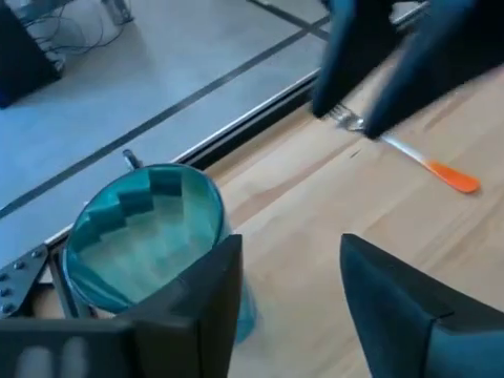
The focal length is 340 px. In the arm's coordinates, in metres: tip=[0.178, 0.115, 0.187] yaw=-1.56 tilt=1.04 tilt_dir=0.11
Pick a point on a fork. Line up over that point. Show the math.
Fork: pixel (464, 183)
Spot straight below the gripper: (322, 376)
Offset right in the image ≈ 0.159 m
Offset up in the image ≈ 0.166 m
Image right, in the arm's axes = (cos(yaw), sin(yaw)) = (cos(-1.56), sin(-1.56)) = (0.011, -1.000)
Image up, in the arm's axes = (-sin(yaw), cos(yaw)) = (1.000, 0.011)
Move = offset right · image right + offset up · image up = 0.159 · (0.011, -1.000) + 0.166 · (1.000, 0.011) = (0.168, -0.157) m
Goal = tip + move = (0.178, 0.115) + (0.168, -0.157) = (0.346, -0.042) m
Distance to move = √(0.168² + (-0.157)²) = 0.230 m
Already lined up (within 0.02 m)? 0.230 ≥ 0.02, so no
